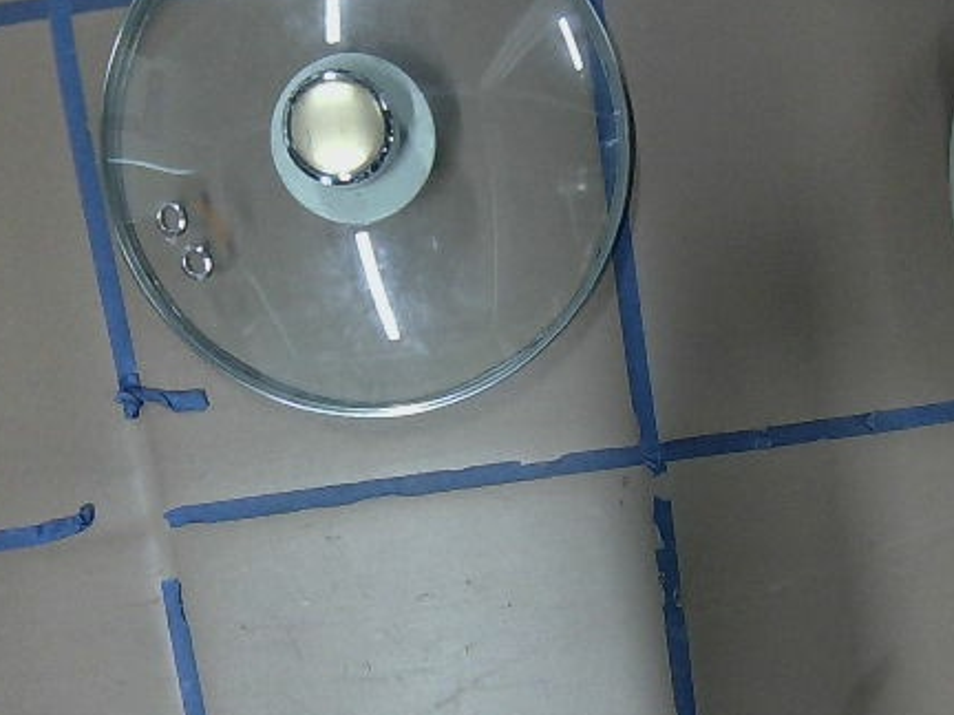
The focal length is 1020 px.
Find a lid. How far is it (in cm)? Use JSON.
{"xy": [365, 144], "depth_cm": 40.6}
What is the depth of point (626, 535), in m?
0.490
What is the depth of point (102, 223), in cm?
47.3
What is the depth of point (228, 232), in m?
0.472
